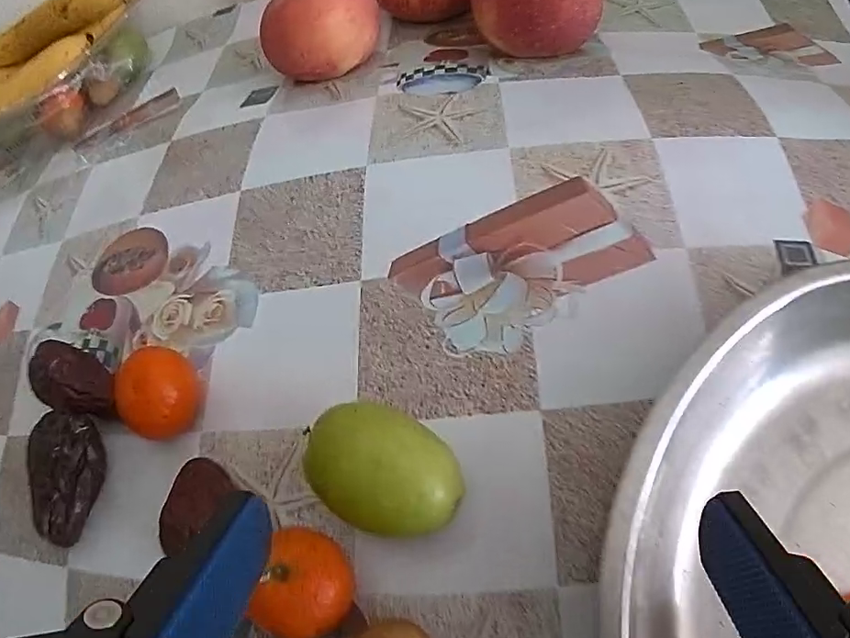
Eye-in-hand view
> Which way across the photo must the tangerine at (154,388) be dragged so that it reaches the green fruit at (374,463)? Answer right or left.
right
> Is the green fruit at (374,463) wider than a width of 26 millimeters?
Yes.
